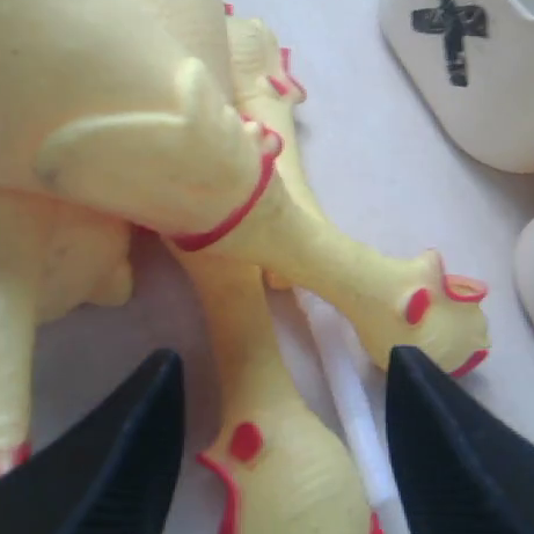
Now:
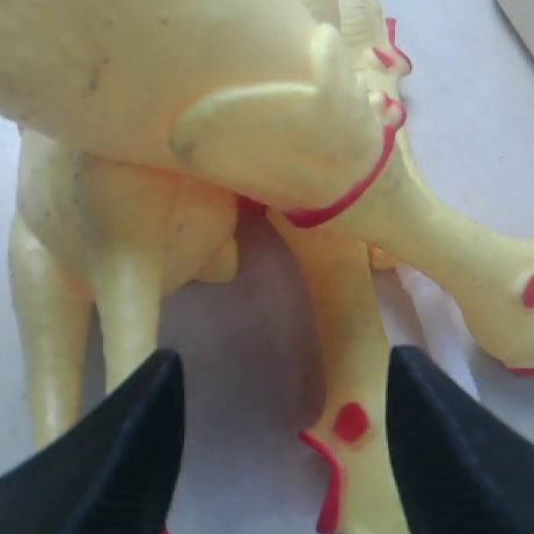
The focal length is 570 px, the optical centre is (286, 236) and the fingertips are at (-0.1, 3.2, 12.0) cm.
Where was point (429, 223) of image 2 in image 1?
[311, 246]
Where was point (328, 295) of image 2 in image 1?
[222, 317]
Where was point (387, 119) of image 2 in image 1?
[264, 148]
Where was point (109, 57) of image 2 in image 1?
out of view
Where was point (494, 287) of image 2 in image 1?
[378, 305]
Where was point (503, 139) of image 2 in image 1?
[392, 166]
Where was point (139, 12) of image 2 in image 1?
out of view
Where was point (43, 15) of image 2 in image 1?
out of view
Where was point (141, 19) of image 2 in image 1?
out of view
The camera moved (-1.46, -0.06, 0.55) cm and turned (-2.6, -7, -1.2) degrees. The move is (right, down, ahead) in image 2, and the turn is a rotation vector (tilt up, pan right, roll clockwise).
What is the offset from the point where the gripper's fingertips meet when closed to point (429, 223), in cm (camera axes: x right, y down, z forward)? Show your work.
Match in image 1: (311, 246)
Lens distortion: small
Corrected for the turn = (311, 246) rotated by (2.6, 7, 1.2) degrees = (382, 221)
Disparity in x = 382 - 429 = -47 px
Pixels from centre = 382 - 286 = 96 px
Depth = (focal length * move right - pixels from centre * move ahead) / disparity = (570 * (-1.46) - 96 * 0.55) / (-47) = (-832.2 - 52.8) / (-47) = -885 / (-47) = 18.8 cm
Right of the camera = (x - centre x) * depth / focal length = (429 - 286) * 18.8 / 570 = 4.7 cm
Down from the camera = (y - centre y) * depth / focal length = (223 - 236) * 18.8 / 570 = -0.4 cm
From the fingertips = (right, down, depth) - fingertips = (4.7, -0.4, 18.8) - (-0.1, 3.2, 12.0) = (4.8, -3.6, 6.8) cm
Between the fingers? no
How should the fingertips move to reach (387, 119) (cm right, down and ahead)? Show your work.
Match in image 1: (264, 148)
Lens distortion: small
Corrected for the turn = (264, 148) rotated by (2.6, 7, 1.2) degrees = (336, 121)
Disparity in x = 336 - 387 = -51 px
Pixels from centre = 336 - 286 = 50 px
Depth = (focal length * move right - pixels from centre * move ahead) / disparity = (570 * (-1.46) - 50 * 0.55) / (-51) = (-832.2 - 27.5) / (-51) = -859.7 / (-51) = 16.9 cm
Right of the camera = (x - centre x) * depth / focal length = (387 - 286) * 16.9 / 570 = 3.0 cm
Down from the camera = (y - centre y) * depth / focal length = (119 - 236) * 16.9 / 570 = -3.5 cm
From the fingertips = (right, down, depth) - fingertips = (3.0, -3.5, 16.9) - (-0.1, 3.2, 12.0) = (3.1, -6.7, 4.9) cm
Between the fingers? no
